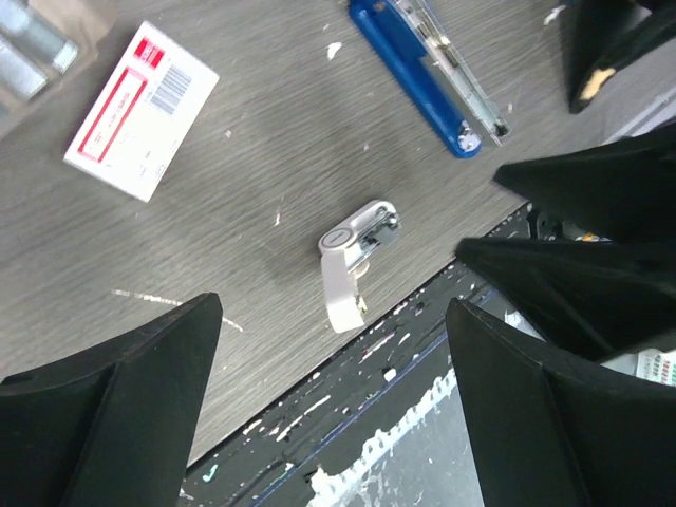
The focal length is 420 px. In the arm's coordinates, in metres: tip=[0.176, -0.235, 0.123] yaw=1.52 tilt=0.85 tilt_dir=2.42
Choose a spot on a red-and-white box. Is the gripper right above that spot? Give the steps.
Red-and-white box: at (146, 108)
Where the gripper would land: (222, 243)
Offset right in the image ≈ -0.039 m
Offset up in the image ≈ 0.070 m
Image right, in the arm's axes = (cos(yaw), sin(yaw)) = (cos(1.52), sin(1.52)) = (0.051, 0.999)
Image up, in the arm's axes = (-sin(yaw), cos(yaw)) = (-0.999, 0.051)
Move = offset right × image right + offset up × image up = -0.039 × (0.051, 0.999) + 0.070 × (-0.999, 0.051) = (-0.072, -0.035) m
Goal = tip + move = (0.176, -0.235) + (-0.072, -0.035) = (0.104, -0.270) m
Distance to move = √((-0.072)² + (-0.035)²) = 0.080 m
Lined up (within 0.02 m)? 0.080 ≥ 0.02, so no
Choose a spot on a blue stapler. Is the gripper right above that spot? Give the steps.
Blue stapler: at (402, 29)
Where the gripper would land: (222, 243)
Offset right in the image ≈ 0.104 m
Offset up in the image ≈ 0.122 m
Image right, in the arm's axes = (cos(yaw), sin(yaw)) = (cos(1.52), sin(1.52)) = (0.051, 0.999)
Image up, in the arm's axes = (-sin(yaw), cos(yaw)) = (-0.999, 0.051)
Move = offset right × image right + offset up × image up = 0.104 × (0.051, 0.999) + 0.122 × (-0.999, 0.051) = (-0.117, 0.110) m
Goal = tip + move = (0.176, -0.235) + (-0.117, 0.110) = (0.059, -0.125) m
Distance to move = √((-0.117)² + 0.110²) = 0.161 m
Lined up (within 0.02 m)? 0.161 ≥ 0.02, so no
